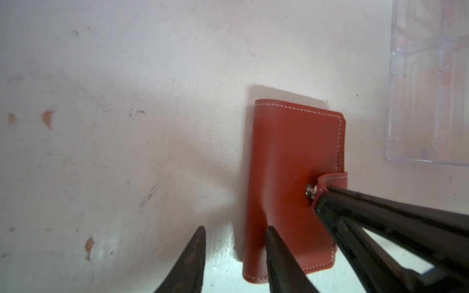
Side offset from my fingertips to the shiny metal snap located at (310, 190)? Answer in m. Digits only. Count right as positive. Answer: +0.052
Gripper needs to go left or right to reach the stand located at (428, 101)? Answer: right
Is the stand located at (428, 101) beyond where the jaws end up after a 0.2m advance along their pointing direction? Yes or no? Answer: No.
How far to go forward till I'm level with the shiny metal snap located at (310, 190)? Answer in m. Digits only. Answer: 0.026
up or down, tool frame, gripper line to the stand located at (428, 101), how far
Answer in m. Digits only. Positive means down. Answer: -0.046
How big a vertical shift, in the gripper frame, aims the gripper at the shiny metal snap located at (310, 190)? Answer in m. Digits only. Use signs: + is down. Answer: -0.010
